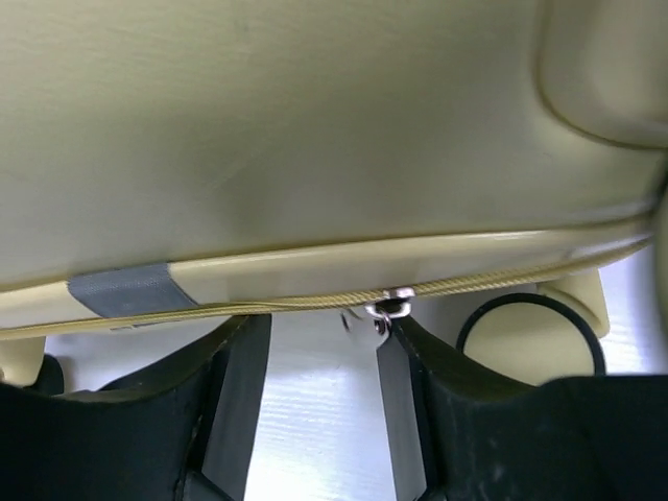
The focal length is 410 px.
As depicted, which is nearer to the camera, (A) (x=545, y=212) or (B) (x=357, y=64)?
(B) (x=357, y=64)

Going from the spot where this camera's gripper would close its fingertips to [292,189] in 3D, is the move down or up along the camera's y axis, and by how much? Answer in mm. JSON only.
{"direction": "up", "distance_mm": 32}

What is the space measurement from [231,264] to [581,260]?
0.289 ft

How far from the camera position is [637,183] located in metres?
0.079

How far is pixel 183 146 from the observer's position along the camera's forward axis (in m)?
0.080

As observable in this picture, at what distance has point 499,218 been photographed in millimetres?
91

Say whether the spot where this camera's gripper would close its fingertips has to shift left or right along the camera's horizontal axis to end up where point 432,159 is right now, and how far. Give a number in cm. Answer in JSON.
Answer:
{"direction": "right", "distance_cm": 2.4}

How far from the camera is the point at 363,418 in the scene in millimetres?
209

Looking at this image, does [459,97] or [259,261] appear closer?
[459,97]

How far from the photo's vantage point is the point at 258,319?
126 millimetres

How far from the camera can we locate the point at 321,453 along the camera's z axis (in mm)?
208

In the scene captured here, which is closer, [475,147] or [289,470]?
[475,147]

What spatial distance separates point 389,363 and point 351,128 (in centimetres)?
6.3

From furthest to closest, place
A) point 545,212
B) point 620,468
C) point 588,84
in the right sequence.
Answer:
point 545,212 > point 588,84 > point 620,468

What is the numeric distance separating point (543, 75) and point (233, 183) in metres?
0.060

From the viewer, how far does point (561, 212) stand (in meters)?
0.088

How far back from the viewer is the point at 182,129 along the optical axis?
7.7cm

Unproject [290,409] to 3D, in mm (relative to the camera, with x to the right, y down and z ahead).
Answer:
(-22, 84, 218)

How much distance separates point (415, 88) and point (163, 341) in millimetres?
220

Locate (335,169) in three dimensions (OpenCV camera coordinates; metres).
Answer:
(0.001, -0.016, 0.083)

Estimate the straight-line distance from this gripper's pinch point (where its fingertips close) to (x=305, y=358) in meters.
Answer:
0.086

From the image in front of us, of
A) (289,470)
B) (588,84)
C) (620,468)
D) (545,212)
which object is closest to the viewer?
(620,468)

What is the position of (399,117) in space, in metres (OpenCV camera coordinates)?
(0.012, -0.023, 0.072)

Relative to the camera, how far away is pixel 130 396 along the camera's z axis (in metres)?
0.063

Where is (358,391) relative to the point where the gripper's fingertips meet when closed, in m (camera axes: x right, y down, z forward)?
(0.019, 0.054, 0.064)

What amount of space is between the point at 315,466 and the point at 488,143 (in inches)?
7.37

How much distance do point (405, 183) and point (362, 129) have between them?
16mm
